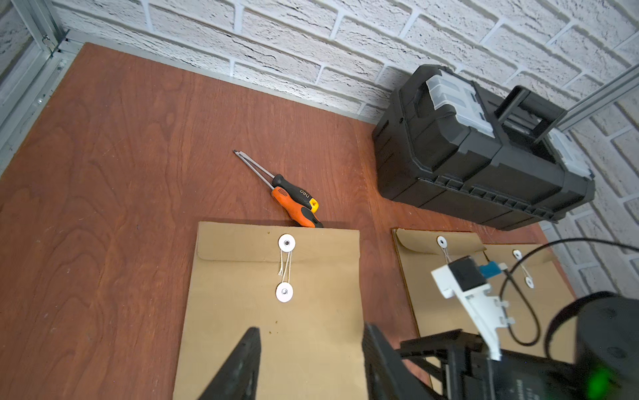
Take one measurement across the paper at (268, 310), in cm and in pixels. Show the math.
Actual span ≈ 24.1 cm
Edge pixels: (186, 310), (362, 312)
Span in the image = √((362 - 186)² + (312 - 310)²) = 176 px
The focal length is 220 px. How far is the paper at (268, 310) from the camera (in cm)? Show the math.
Distance = focal length · actual span / span in the image = 220 · 24.1 / 176 = 30.1 cm
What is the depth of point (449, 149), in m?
0.345
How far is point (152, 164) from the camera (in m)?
0.333
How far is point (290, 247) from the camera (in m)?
0.332
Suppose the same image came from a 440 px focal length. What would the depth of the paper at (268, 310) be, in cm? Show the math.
Distance = focal length · actual span / span in the image = 440 · 24.1 / 176 = 60.2 cm
